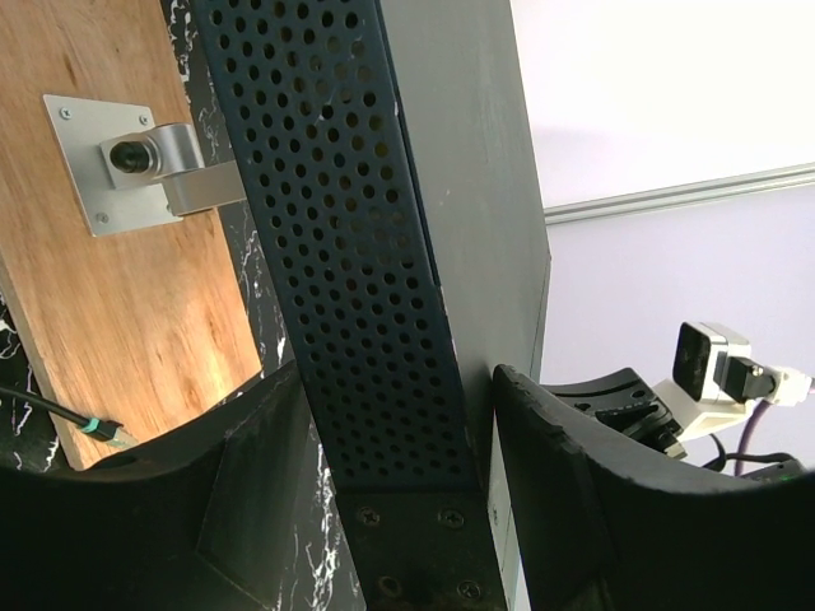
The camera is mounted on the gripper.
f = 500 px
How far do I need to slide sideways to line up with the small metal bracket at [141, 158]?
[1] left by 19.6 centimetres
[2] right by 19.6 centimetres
[1] left by 19.6 centimetres
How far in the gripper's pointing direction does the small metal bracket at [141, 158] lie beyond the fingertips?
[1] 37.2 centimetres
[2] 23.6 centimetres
[2] 23.6 centimetres
